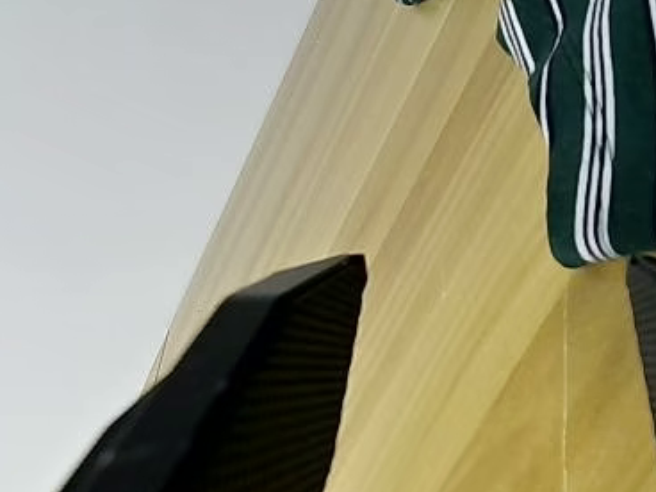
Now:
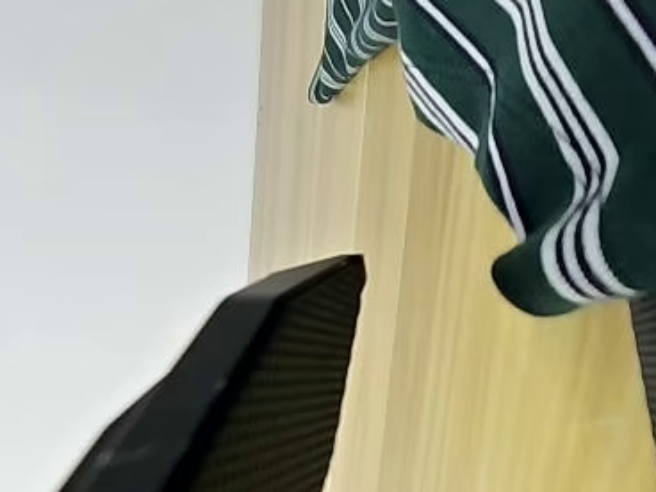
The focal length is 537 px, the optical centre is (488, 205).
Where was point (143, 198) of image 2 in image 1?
[217, 27]
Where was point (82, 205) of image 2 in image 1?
[165, 11]
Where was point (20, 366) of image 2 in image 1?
[58, 126]
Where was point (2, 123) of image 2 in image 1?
out of view
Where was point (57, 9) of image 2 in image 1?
out of view
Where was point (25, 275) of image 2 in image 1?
[93, 50]
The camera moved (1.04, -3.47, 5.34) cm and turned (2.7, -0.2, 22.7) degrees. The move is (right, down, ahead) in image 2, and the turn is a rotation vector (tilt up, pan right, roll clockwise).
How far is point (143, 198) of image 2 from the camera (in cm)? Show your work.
In image 1: (217, 27)
Lens distortion: small
Without the rotation = (217, 27) rotated by (-2.7, 0.2, -22.7) degrees = (180, 170)
Disparity in x = 180 - 143 = 37 px
Pixels from centre = 180 - 488 = -308 px
Depth = (focal length · move right - pixels from centre · move ahead) / disparity = (537 · 1.04 - (-308) · 5.34) / 37 = (558.48 - (-1644.72)) / 37 = 2203.2 / 37 = 59.5 cm
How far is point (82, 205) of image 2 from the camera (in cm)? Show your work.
In image 1: (165, 11)
Lens distortion: small
Without the rotation = (165, 11) rotated by (-2.7, 0.2, -22.7) degrees = (126, 175)
Disparity in x = 126 - 82 = 44 px
Pixels from centre = 126 - 488 = -362 px
Depth = (focal length · move right - pixels from centre · move ahead) / disparity = (537 · 1.04 - (-362) · 5.34) / 44 = (558.48 - (-1933.08)) / 44 = 2491.56 / 44 = 56.6 cm
